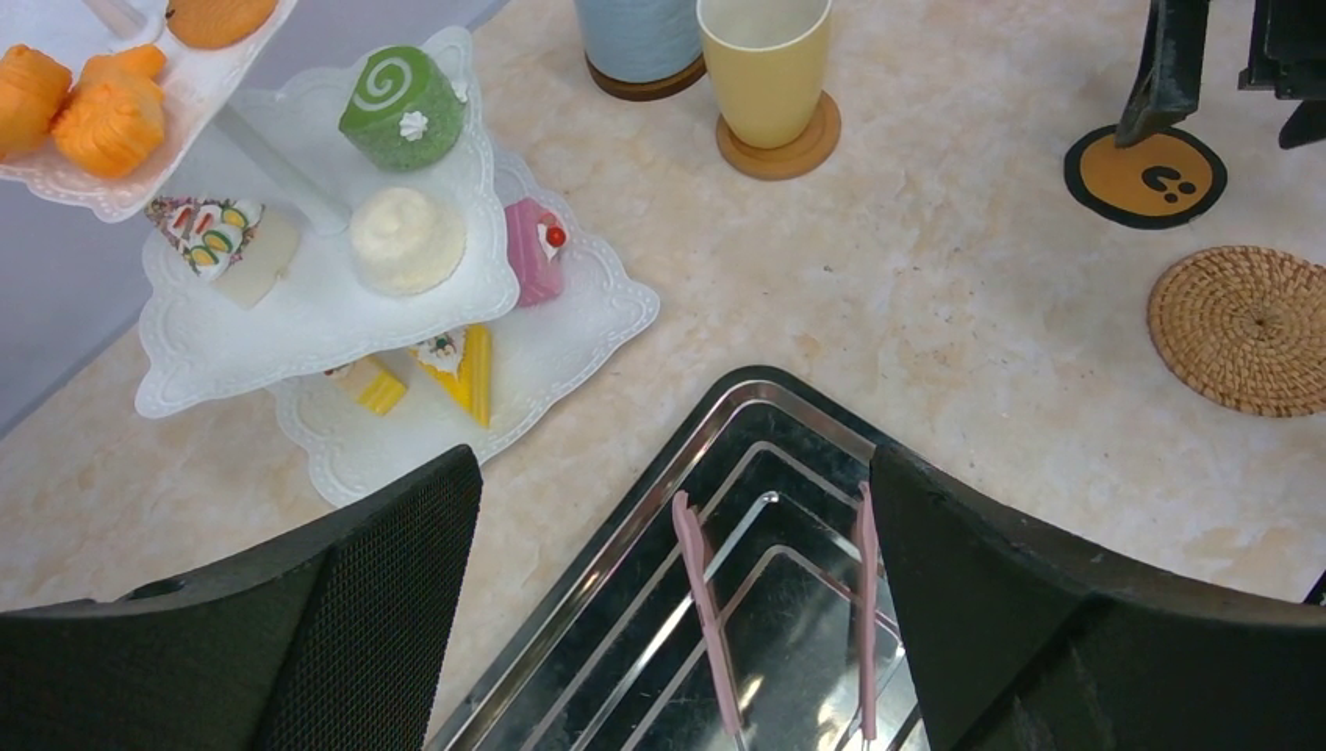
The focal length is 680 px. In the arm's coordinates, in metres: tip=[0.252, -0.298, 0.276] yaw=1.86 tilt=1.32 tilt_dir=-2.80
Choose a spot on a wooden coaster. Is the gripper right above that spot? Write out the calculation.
Wooden coaster: pixel (1236, 316)
Going straight down, the gripper lands at: (759, 604)
Gap right in the image ≈ 0.284 m
Gap up in the image ≈ 0.151 m
Image right, in the arm's axes = (cos(yaw), sin(yaw)) = (cos(1.86), sin(1.86)) = (-0.285, 0.958)
Image up, in the arm's axes = (-sin(yaw), cos(yaw)) = (-0.958, -0.285)
Move = gap right × image right + gap up × image up = 0.284 × (-0.285, 0.958) + 0.151 × (-0.958, -0.285) = (-0.226, 0.229) m
Target = tip + move = (0.252, -0.298) + (-0.226, 0.229) = (0.026, -0.069) m
Distance to move = √((-0.226)² + 0.229²) = 0.322 m
Lined up (within 0.02 m)? 0.322 ≥ 0.02, so no
